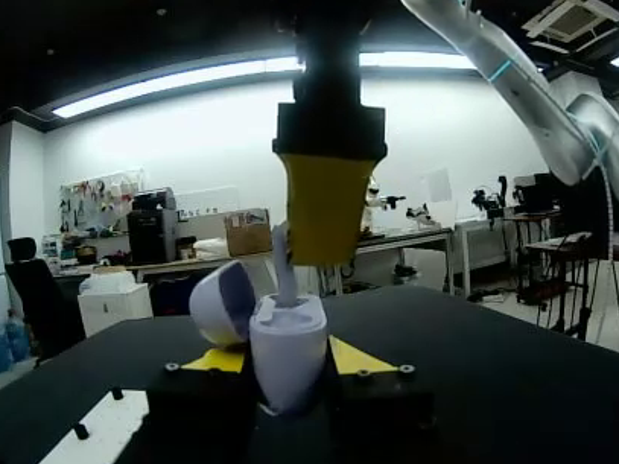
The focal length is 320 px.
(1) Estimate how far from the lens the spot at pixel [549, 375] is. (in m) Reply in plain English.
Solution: The estimated depth of the spot at pixel [549, 375] from the camera is 0.21 m.
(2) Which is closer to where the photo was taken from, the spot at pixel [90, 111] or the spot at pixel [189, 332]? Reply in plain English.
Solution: When the spot at pixel [90, 111] and the spot at pixel [189, 332] are compared by distance to the camera, the closer is the spot at pixel [189, 332].
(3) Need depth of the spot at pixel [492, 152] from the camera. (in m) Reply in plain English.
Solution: The camera is separated from the spot at pixel [492, 152] by 3.27 m.
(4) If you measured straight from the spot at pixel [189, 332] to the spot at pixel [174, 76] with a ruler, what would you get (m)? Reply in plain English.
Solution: Measured in 3D, the distance from the spot at pixel [189, 332] to the spot at pixel [174, 76] is 2.79 m.
